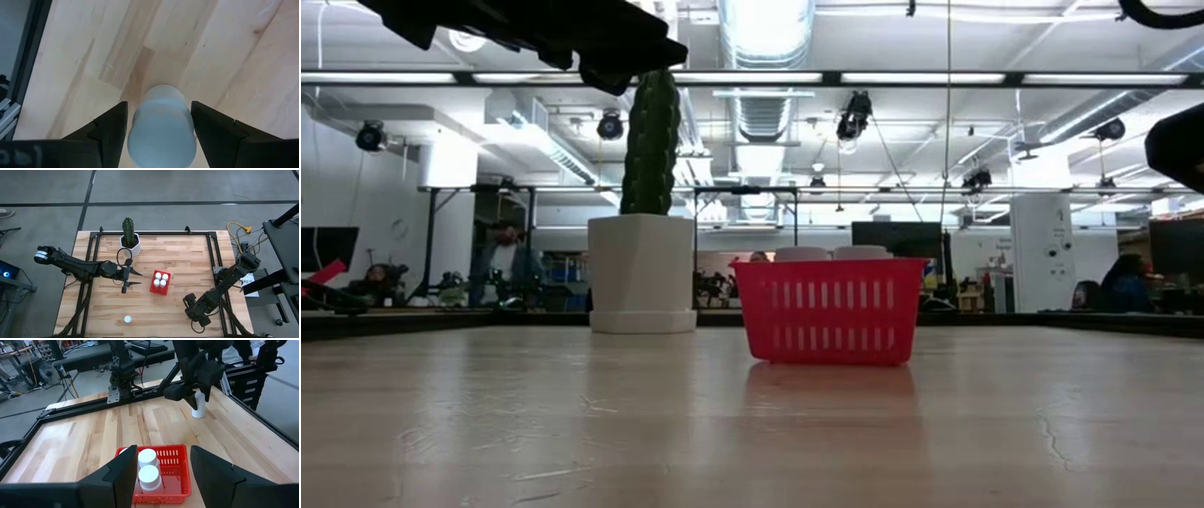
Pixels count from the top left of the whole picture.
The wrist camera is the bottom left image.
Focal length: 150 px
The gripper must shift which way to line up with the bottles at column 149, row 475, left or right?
left
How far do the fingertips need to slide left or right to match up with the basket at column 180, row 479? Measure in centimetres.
right 5.8 cm
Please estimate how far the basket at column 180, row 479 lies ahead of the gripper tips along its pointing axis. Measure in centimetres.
19.5 cm
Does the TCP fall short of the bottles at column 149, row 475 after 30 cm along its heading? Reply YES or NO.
NO
